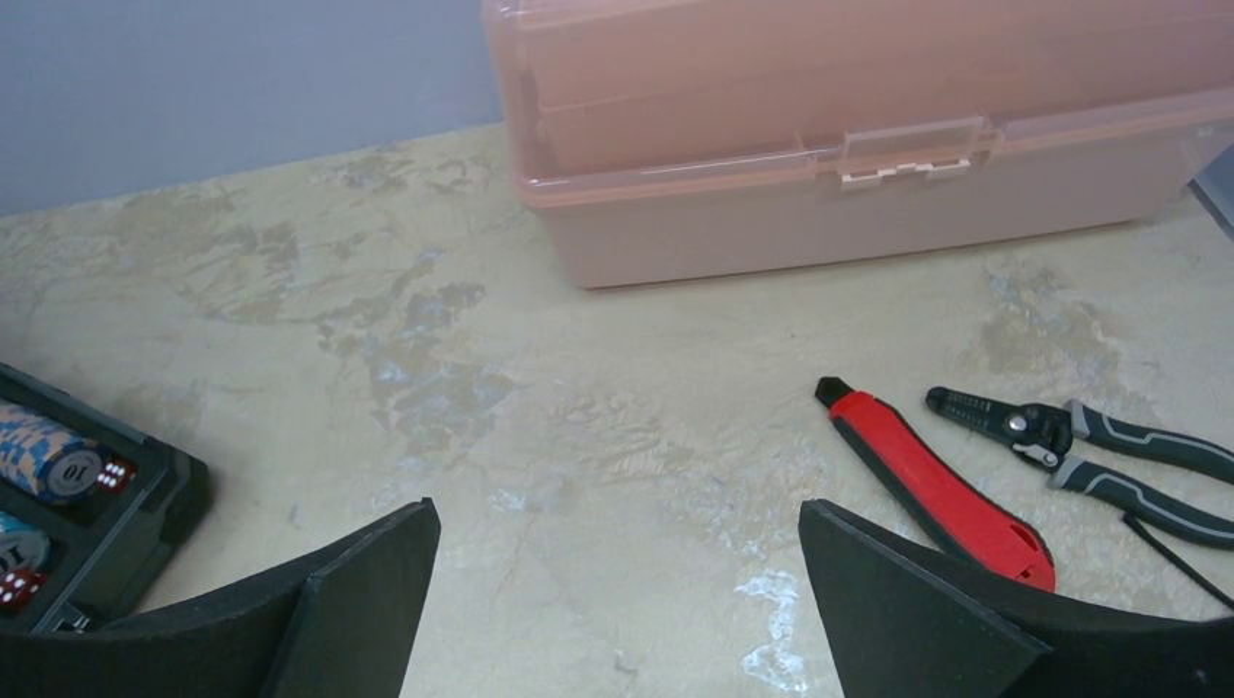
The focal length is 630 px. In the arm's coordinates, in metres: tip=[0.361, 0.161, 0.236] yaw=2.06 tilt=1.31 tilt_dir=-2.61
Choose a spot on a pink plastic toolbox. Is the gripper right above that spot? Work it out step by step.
Pink plastic toolbox: pixel (751, 134)
Where the gripper would land: (683, 649)
Gap right in the picture ≈ 0.058 m
Gap up in the picture ≈ 0.234 m
Picture right, in the arm's axes = (cos(yaw), sin(yaw)) = (cos(2.06), sin(2.06)) = (-0.470, 0.883)
Picture up, in the arm's axes = (-sin(yaw), cos(yaw)) = (-0.883, -0.470)
Move = gap right · picture right + gap up · picture up = 0.058 · (-0.470, 0.883) + 0.234 · (-0.883, -0.470) = (-0.234, -0.059) m
Goal = tip + move = (0.361, 0.161) + (-0.234, -0.059) = (0.127, 0.102) m
Distance to move = √((-0.234)² + (-0.059)²) = 0.241 m
Lined up (within 0.02 m)? 0.241 ≥ 0.02, so no
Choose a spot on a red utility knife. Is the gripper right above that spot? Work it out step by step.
Red utility knife: pixel (962, 519)
Where the gripper would land: (683, 649)
Gap right in the picture ≈ 0.149 m
Gap up in the picture ≈ 0.054 m
Picture right, in the arm's axes = (cos(yaw), sin(yaw)) = (cos(2.06), sin(2.06)) = (-0.470, 0.883)
Picture up, in the arm's axes = (-sin(yaw), cos(yaw)) = (-0.883, -0.470)
Move = gap right · picture right + gap up · picture up = 0.149 · (-0.470, 0.883) + 0.054 · (-0.883, -0.470) = (-0.118, 0.106) m
Goal = tip + move = (0.361, 0.161) + (-0.118, 0.106) = (0.243, 0.267) m
Distance to move = √((-0.118)² + 0.106²) = 0.159 m
Lined up (within 0.02 m)? 0.159 ≥ 0.02, so no
